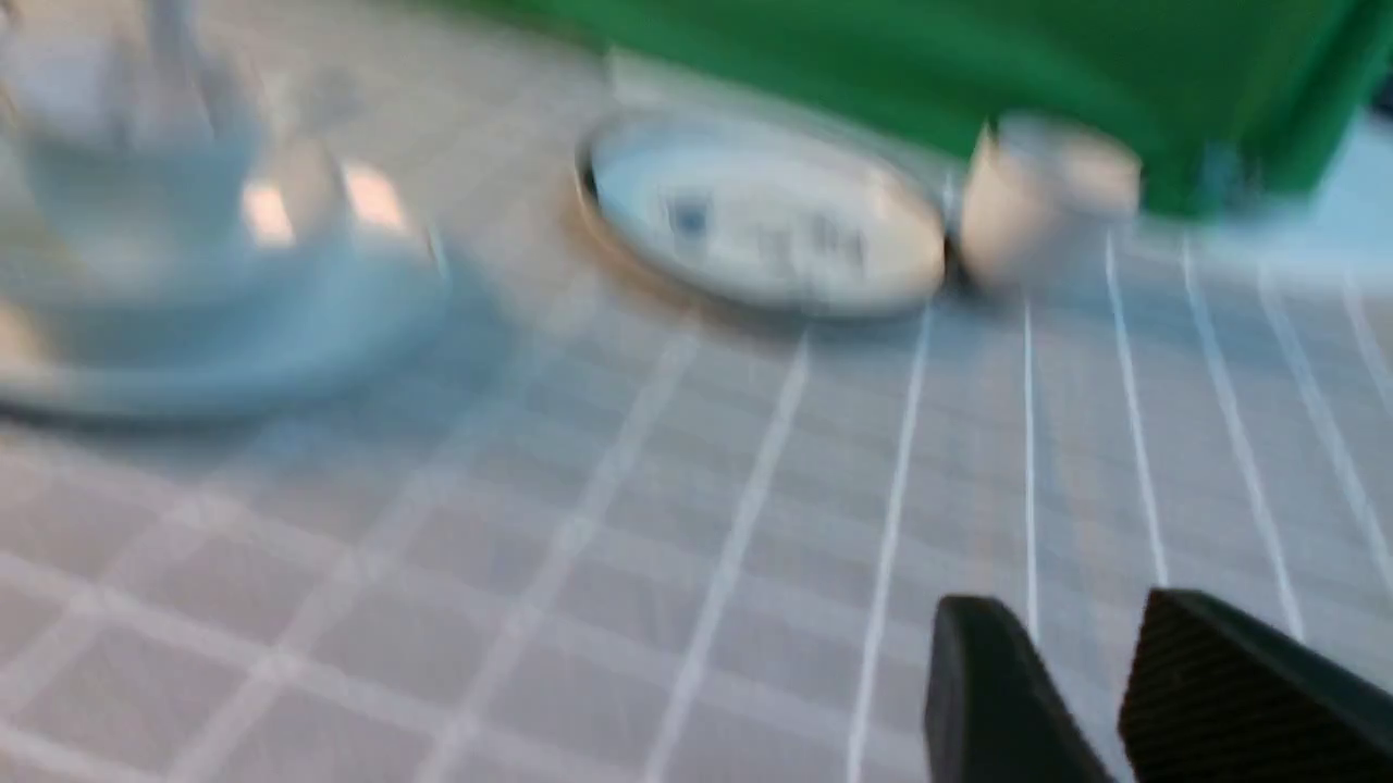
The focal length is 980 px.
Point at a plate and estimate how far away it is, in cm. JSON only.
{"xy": [776, 219], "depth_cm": 46.4}
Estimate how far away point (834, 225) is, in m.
0.472
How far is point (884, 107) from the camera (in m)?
0.632
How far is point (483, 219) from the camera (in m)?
0.415
